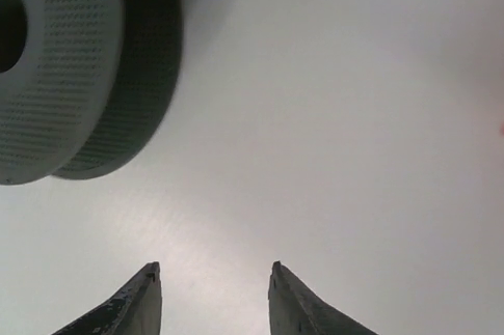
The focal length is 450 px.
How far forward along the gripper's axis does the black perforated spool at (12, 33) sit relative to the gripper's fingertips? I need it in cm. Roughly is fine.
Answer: 21cm.
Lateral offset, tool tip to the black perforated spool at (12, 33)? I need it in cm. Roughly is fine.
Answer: Left 14cm.
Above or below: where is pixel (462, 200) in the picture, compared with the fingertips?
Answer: Above.
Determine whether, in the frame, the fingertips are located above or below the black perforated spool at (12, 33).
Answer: Below.
